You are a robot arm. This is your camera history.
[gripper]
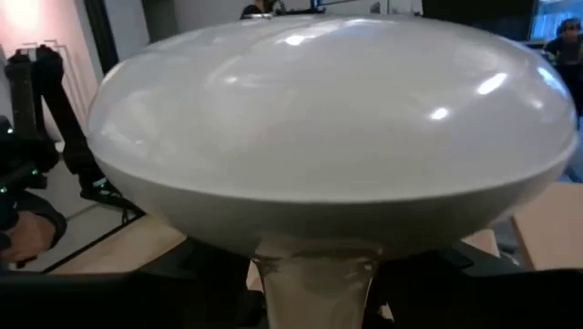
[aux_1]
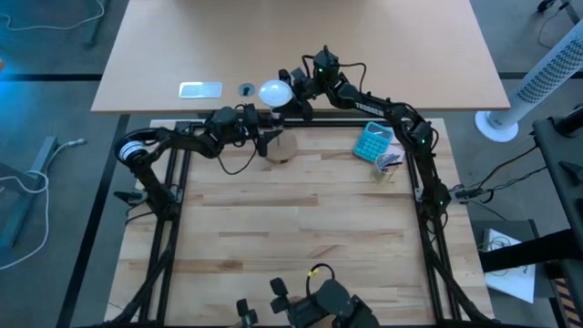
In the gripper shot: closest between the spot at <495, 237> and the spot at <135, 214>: the spot at <495, 237>
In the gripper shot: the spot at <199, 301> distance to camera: 5.7 centimeters
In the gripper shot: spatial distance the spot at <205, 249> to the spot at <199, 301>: 1.4 centimeters
